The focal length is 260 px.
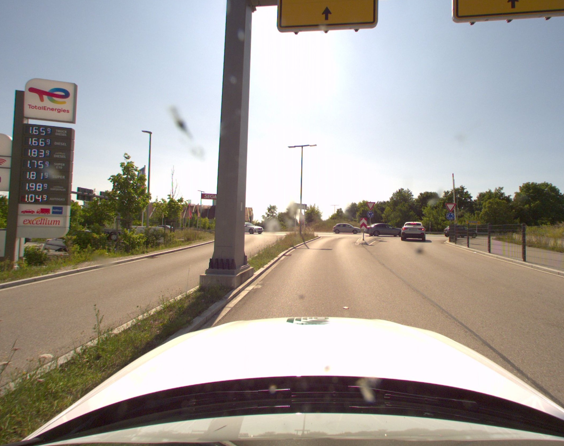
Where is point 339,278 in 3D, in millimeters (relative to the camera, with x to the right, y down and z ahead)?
(1534, 1426, 6668)

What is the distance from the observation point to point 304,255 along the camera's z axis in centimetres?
1115

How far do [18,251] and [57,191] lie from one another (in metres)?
2.28

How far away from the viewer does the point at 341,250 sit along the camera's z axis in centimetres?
1321

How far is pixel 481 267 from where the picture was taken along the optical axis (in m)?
7.63

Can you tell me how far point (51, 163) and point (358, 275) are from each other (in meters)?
10.8

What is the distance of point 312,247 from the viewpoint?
1457 cm

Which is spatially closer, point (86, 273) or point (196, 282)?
point (196, 282)

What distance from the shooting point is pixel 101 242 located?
41.9ft

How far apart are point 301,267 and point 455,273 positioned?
4478mm

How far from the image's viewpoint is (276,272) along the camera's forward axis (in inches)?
302

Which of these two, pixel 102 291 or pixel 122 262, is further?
pixel 122 262

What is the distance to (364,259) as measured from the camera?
980cm

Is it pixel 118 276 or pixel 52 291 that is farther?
pixel 118 276

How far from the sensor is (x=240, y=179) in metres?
6.49

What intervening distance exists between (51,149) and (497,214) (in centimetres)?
6945

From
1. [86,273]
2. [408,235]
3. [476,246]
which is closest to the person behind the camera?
[86,273]

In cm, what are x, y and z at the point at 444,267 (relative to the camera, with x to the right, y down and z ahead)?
(520, 141, 779)

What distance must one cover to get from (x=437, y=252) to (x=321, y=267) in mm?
6898

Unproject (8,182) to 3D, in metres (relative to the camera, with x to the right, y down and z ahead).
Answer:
(-8.92, -1.32, 9.33)

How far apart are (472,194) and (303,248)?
76.4 metres

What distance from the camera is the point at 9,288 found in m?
6.08

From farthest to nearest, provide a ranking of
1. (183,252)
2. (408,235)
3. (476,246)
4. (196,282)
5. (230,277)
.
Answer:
(408,235), (476,246), (183,252), (196,282), (230,277)
